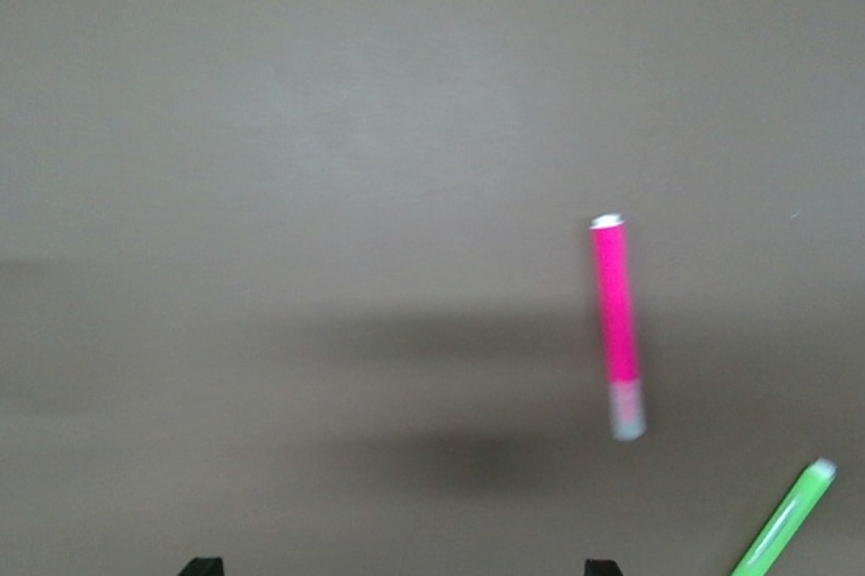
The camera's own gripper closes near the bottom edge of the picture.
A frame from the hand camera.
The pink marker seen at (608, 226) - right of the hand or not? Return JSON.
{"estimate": true}
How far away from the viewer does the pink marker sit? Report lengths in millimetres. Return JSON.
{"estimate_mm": 341}
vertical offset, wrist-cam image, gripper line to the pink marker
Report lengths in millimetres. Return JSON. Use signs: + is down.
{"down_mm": -111}
